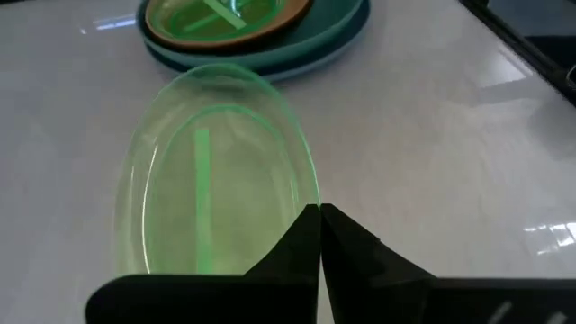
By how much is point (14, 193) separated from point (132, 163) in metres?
0.098

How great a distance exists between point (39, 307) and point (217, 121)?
7.02 inches

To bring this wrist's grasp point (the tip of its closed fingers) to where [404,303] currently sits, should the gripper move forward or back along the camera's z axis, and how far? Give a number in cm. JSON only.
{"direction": "back", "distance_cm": 6.7}

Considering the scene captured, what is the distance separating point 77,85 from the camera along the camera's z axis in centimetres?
31.9

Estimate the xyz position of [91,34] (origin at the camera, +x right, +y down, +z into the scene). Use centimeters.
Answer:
(-26.3, -17.2, 38.1)

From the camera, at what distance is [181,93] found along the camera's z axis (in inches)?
11.13

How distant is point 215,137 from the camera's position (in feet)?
0.829

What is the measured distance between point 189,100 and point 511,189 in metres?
0.273

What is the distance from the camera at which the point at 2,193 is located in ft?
0.787

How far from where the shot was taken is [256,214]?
209mm

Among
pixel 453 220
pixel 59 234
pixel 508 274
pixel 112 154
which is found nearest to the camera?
pixel 508 274

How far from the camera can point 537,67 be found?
0.266 metres

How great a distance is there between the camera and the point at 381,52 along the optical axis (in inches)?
11.83

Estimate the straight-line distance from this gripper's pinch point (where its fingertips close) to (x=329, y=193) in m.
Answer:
0.104

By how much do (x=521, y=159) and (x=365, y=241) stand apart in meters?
0.208

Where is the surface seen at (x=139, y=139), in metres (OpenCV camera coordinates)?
(-0.135, -0.023, 0.259)

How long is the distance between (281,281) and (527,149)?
258 mm

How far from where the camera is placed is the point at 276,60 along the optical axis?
26.0 cm

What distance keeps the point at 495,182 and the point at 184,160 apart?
23.8cm

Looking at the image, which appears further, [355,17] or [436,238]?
[355,17]

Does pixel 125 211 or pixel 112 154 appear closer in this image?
pixel 125 211

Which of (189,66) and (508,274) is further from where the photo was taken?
(189,66)

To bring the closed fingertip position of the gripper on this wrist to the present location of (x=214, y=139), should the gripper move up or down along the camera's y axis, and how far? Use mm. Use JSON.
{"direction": "up", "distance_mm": 41}

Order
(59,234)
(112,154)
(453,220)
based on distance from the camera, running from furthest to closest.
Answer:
(112,154)
(59,234)
(453,220)

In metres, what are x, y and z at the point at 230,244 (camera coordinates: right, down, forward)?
(-0.041, 0.054, 0.198)

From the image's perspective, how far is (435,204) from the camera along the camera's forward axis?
19.9 centimetres

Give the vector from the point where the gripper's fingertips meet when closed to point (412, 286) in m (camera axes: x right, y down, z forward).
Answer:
(0.007, -0.002, -0.069)
